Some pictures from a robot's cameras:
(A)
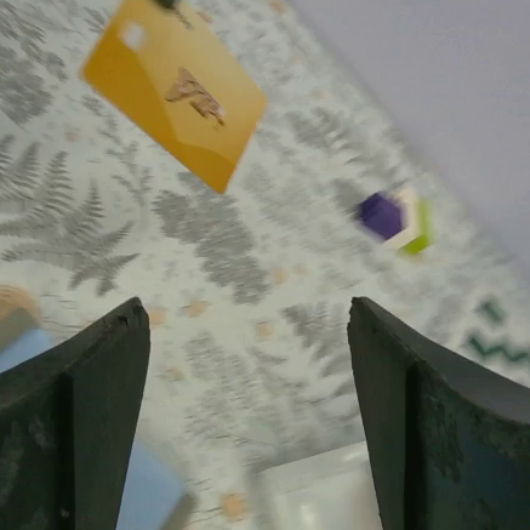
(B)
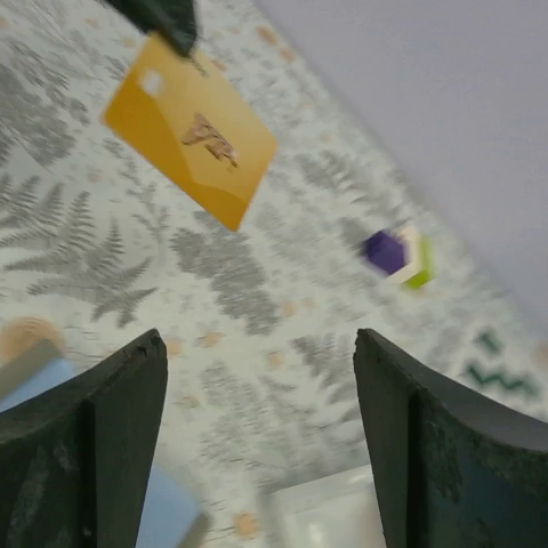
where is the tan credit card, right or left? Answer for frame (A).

left

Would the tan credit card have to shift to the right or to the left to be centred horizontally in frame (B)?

right

